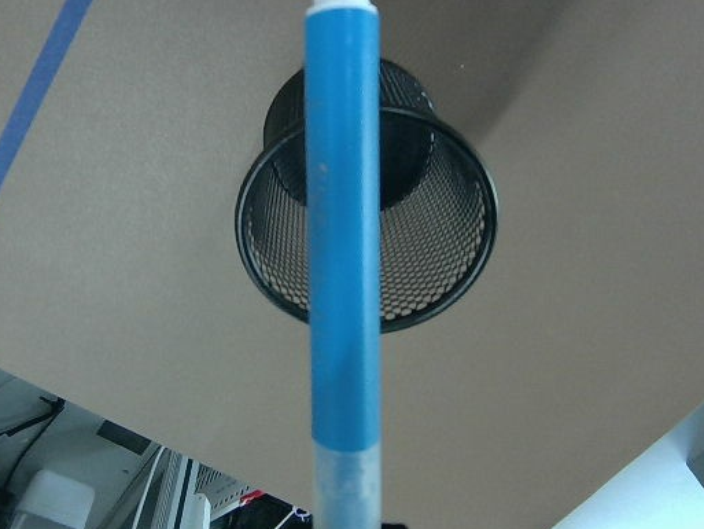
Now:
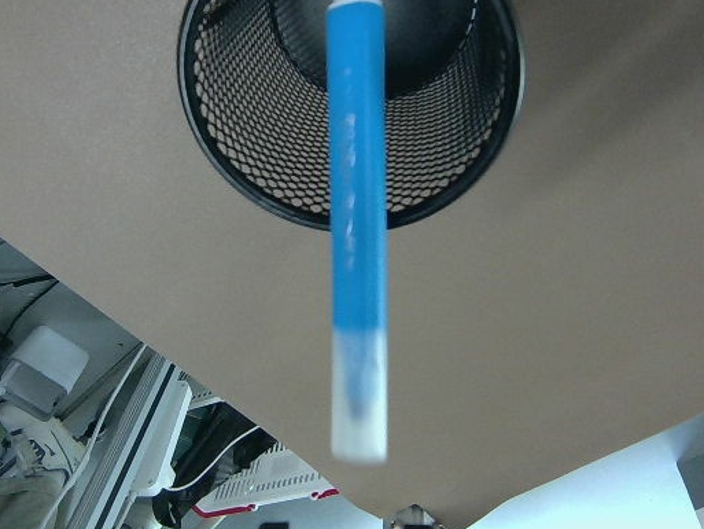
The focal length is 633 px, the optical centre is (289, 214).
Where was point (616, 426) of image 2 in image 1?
[625, 441]
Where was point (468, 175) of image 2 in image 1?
[471, 274]
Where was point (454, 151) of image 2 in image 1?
[453, 255]
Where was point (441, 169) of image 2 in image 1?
[448, 268]
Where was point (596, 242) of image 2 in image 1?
[569, 290]
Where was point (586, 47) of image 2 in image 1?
[524, 144]
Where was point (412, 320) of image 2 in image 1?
[433, 388]
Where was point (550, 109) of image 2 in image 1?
[508, 194]
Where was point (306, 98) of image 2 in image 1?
hidden
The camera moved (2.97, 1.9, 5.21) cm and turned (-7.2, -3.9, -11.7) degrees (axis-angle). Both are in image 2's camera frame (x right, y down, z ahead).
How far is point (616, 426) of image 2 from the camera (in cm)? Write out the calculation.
Same point in image 1: (625, 441)
Lens distortion: small
With the camera's turn undone = (625, 441) rotated by (7.2, 3.9, 11.7) degrees = (620, 428)
Shift in x = 620 - 616 = 4 px, too small to triangulate
Depth by eye ~ 34.8 cm
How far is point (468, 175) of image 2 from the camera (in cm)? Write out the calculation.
Same point in image 1: (471, 274)
Lens distortion: small
With the camera's turn undone = (471, 274) rotated by (7.2, 3.9, 11.7) degrees = (509, 236)
Shift in y = 236 - 175 = 61 px
Pixels from centre = 236 - 214 = 22 px
Depth = (focal length * move down - pixels from centre * move ahead) / shift = (633 * 1.9 - 22 * 5.21) / 61 = (1202.7 - 114.62) / 61 = 1088.08 / 61 = 17.8 cm
